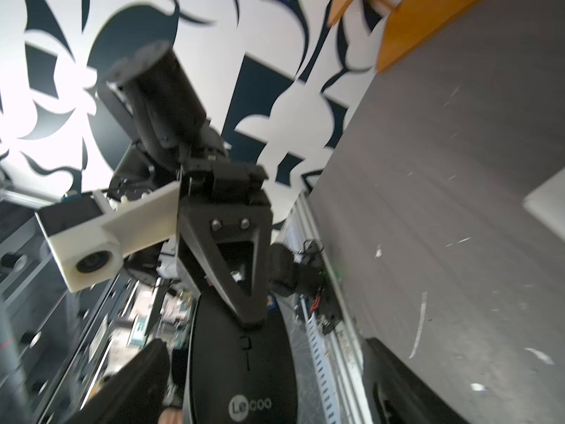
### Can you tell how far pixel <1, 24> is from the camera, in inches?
I'd say 18 in.

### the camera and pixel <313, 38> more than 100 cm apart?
no

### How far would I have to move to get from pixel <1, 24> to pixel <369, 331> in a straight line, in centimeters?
It comes to 88 cm.

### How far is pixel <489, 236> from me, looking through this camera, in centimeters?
Roughly 27 cm from the viewpoint.

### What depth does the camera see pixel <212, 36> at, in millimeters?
I'd estimate 519 mm.

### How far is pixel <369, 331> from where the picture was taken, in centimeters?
The camera is 37 cm from pixel <369, 331>.

